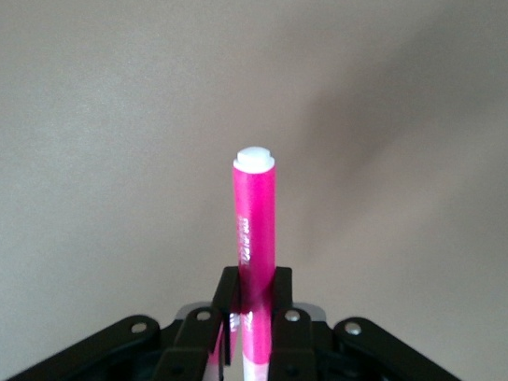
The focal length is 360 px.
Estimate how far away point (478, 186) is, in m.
0.302
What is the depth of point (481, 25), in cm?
26.7
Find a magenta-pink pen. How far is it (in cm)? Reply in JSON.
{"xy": [255, 163], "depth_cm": 12.2}
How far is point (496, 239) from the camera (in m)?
0.317
